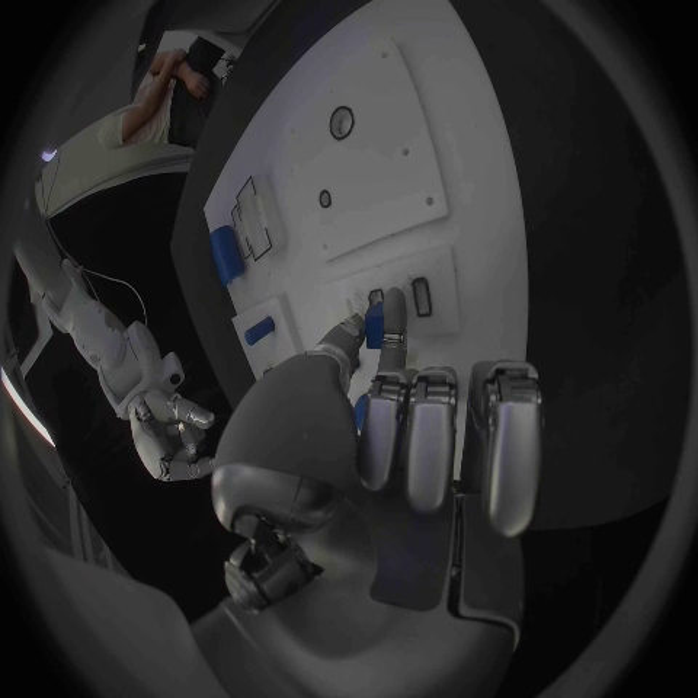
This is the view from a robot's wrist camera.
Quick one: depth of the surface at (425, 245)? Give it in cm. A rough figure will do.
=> 13 cm
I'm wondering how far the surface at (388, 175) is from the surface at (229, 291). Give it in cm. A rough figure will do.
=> 28 cm
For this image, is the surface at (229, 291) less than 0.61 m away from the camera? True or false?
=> True
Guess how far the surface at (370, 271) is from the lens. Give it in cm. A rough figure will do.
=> 15 cm
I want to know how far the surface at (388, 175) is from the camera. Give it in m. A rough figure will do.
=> 0.11 m
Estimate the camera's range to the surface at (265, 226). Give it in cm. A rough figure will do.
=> 17 cm
